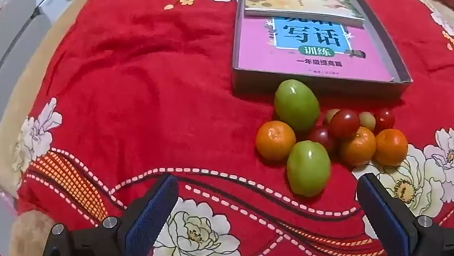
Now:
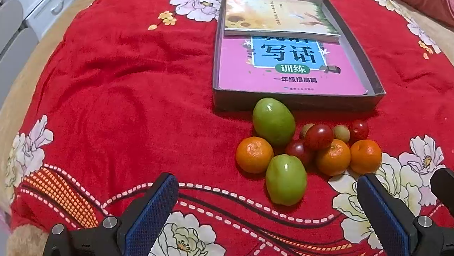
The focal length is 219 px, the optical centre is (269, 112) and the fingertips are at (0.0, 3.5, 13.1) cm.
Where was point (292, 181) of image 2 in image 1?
[315, 170]
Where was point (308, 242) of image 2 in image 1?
[327, 236]
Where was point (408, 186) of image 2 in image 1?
[431, 181]
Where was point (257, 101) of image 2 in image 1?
[280, 82]
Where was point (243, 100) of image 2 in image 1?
[264, 81]
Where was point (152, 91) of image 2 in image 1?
[167, 71]
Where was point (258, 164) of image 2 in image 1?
[279, 151]
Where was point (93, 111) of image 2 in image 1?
[104, 92]
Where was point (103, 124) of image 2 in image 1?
[115, 106]
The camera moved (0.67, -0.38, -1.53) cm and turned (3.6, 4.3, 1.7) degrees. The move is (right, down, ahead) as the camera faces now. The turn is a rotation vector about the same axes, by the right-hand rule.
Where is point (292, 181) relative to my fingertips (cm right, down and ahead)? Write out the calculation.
Same point in image 1: (315, 170)
Lens distortion: small
Corrected for the turn = (315, 170) rotated by (-3.6, -4.3, -1.7) degrees = (301, 183)
Disparity in x = 301 - 292 = 9 px, too small to triangulate
Depth: about 19.4 cm
Right of the camera: about 2.1 cm
Down from the camera: about 6.3 cm
From the fingertips = (right, down, depth) - fingertips = (2.1, 6.3, 19.4) - (0.0, 3.5, 13.1) = (2.1, 2.8, 6.3) cm
Between the fingers? no
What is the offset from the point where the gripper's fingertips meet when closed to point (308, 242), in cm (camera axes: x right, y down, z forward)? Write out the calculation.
Same point in image 1: (327, 236)
Lens distortion: too large to triangulate
Depth: about 19.0 cm
Right of the camera: about 3.9 cm
Down from the camera: about 13.1 cm
From the fingertips = (right, down, depth) - fingertips = (3.9, 13.1, 19.0) - (0.0, 3.5, 13.1) = (3.9, 9.6, 5.9) cm
Between the fingers? no
